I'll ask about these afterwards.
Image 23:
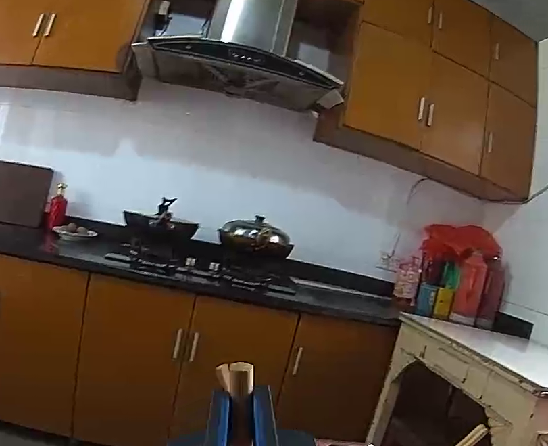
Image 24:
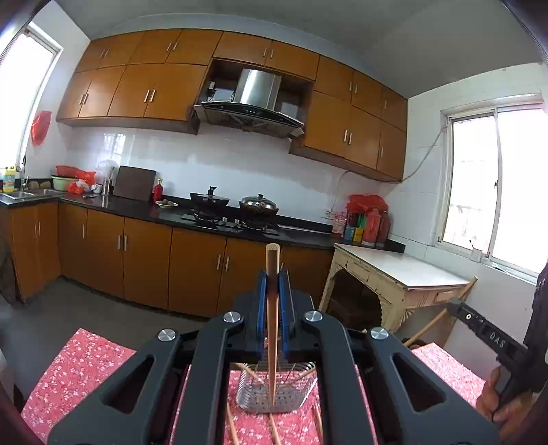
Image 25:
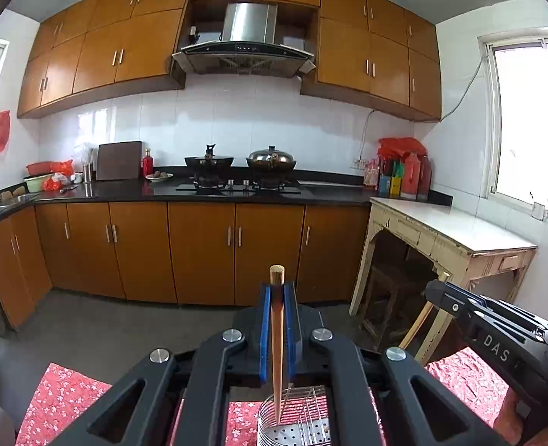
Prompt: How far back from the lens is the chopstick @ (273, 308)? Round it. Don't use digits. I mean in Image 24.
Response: Eleven centimetres

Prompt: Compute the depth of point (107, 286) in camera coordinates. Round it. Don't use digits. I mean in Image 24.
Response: One hundred nineteen centimetres

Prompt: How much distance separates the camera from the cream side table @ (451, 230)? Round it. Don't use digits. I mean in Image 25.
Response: Seventy-three centimetres

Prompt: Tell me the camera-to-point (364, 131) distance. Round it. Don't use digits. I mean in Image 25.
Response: One hundred seventy centimetres

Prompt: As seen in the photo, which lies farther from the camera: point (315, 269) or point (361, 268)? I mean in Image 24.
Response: Point (315, 269)

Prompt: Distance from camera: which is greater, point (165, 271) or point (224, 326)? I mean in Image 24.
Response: Point (165, 271)

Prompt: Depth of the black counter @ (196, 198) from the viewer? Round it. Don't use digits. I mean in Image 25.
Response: One hundred fourteen centimetres

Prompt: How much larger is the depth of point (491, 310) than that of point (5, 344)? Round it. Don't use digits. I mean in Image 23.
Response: Sixty-two centimetres

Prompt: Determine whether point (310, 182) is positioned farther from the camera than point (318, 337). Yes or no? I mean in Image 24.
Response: Yes

